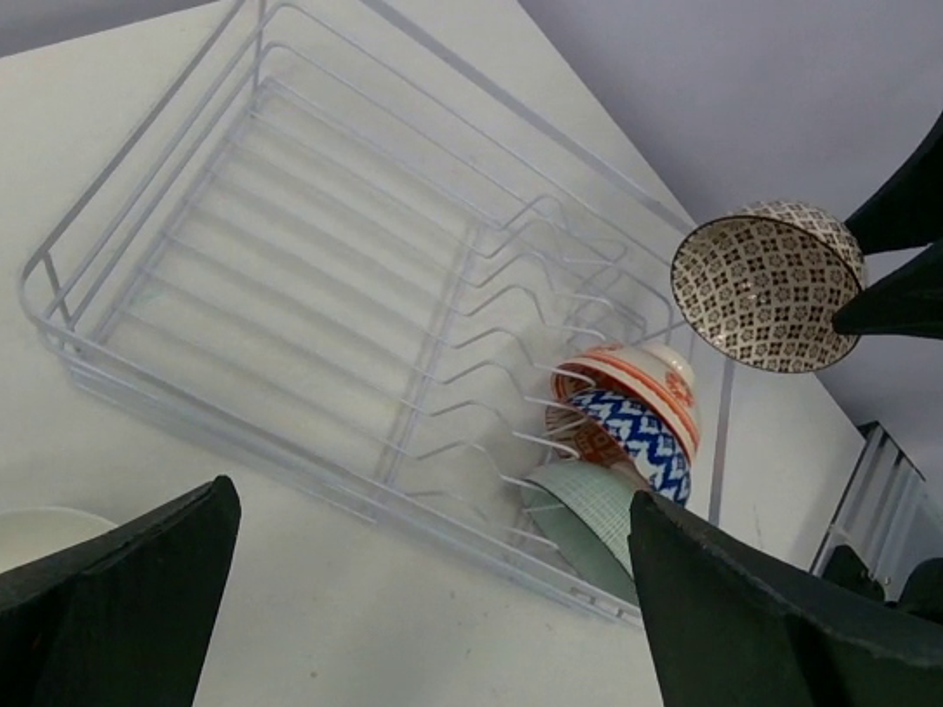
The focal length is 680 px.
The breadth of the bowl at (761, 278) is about 11 centimetres.
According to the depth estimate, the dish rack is 49 centimetres from the camera.
